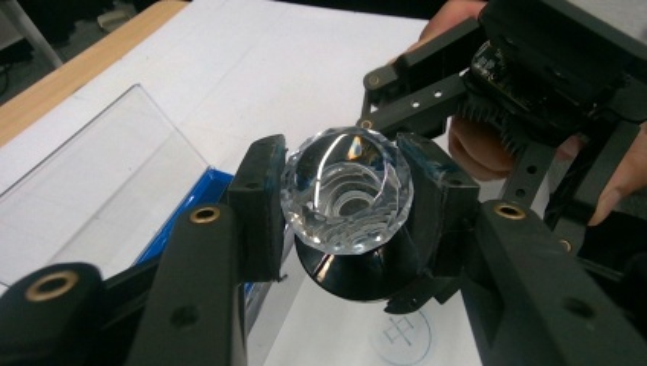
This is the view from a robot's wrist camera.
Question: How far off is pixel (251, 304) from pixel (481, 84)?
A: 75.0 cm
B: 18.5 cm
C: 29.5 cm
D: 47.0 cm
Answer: B

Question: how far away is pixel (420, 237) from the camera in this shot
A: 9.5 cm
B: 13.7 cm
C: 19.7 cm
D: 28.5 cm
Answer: A

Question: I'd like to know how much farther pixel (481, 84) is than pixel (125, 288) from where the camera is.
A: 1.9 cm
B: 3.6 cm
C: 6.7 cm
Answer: C

